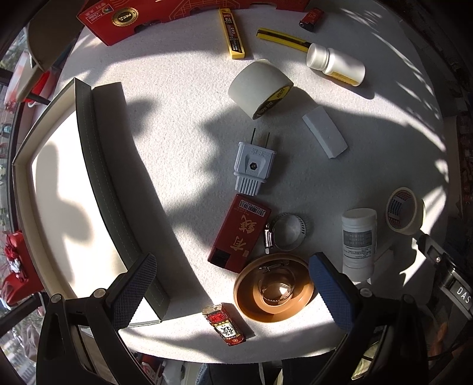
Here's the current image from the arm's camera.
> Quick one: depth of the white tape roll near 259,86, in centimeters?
11.5 centimeters.
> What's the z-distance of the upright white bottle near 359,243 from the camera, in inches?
5.6 inches.
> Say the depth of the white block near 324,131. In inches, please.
6.3 inches.
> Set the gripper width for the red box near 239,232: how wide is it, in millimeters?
38 millimeters.
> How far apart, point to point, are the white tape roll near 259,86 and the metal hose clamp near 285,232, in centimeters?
13.8 centimeters.
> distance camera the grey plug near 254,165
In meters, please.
0.161 meters.
